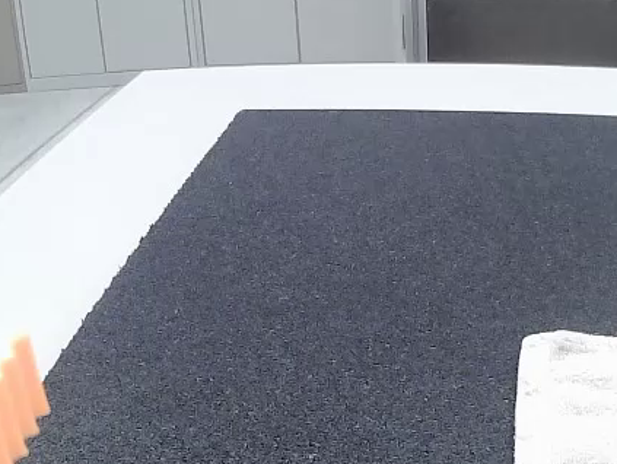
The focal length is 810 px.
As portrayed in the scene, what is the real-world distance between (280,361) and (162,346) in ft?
0.255

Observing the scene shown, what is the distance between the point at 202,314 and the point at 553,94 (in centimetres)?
57.8

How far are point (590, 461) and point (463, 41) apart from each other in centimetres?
113.9

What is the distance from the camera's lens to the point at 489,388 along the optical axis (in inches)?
17.12

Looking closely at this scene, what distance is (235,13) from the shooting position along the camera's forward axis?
11.575ft

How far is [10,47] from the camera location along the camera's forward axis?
3.746 meters

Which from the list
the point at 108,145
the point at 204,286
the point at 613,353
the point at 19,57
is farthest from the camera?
the point at 19,57

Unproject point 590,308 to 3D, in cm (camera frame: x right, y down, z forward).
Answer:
(18.3, 5.1, 49.7)

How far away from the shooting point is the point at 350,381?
1.486ft

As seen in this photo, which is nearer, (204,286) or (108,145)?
(204,286)

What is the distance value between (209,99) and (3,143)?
8.602 ft

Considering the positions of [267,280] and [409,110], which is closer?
[267,280]

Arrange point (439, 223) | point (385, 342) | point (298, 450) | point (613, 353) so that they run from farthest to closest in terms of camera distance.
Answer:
point (439, 223)
point (385, 342)
point (613, 353)
point (298, 450)

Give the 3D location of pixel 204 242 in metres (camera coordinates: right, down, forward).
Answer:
(-0.080, 0.009, 0.618)

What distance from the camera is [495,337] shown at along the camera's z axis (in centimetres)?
47.9

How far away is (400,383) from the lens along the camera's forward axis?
0.448m

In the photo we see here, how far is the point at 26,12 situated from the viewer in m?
3.656

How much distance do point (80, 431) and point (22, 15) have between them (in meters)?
3.696

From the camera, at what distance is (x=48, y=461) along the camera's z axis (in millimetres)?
398

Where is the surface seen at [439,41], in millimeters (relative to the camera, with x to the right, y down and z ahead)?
(236, -345, 1411)

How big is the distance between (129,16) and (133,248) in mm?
3236

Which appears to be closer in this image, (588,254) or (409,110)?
(588,254)

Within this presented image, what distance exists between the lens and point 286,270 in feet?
1.878
